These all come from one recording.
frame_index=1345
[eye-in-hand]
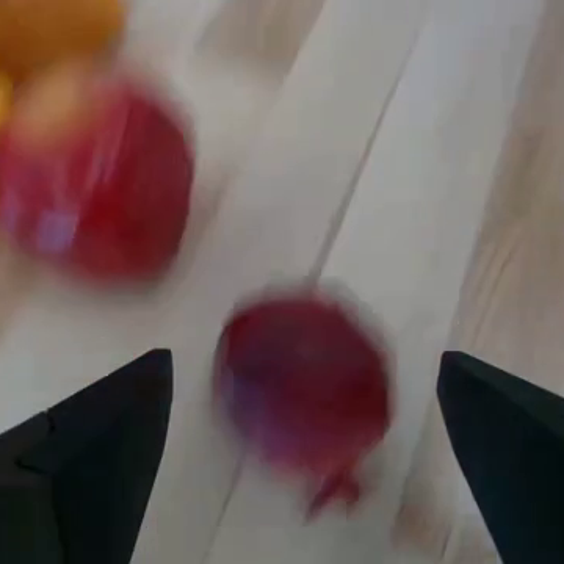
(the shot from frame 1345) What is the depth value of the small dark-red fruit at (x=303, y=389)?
11.4 centimetres
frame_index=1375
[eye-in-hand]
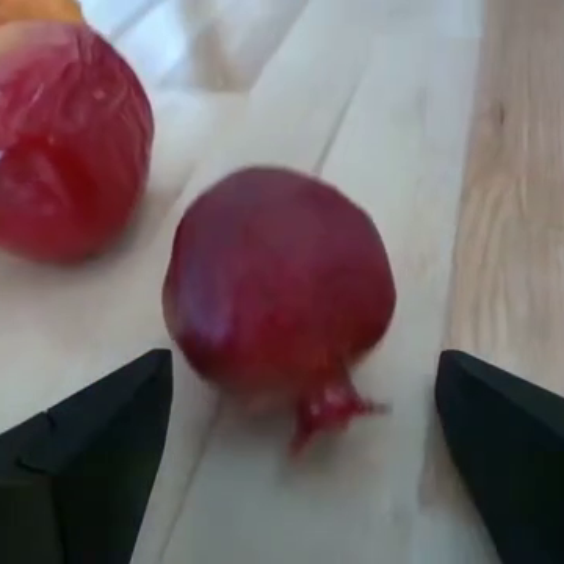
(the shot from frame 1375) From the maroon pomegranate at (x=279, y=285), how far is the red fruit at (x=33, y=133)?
7.6 centimetres
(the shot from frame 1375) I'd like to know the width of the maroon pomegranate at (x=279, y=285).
4.4 centimetres
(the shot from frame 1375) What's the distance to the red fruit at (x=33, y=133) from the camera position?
12.1 centimetres
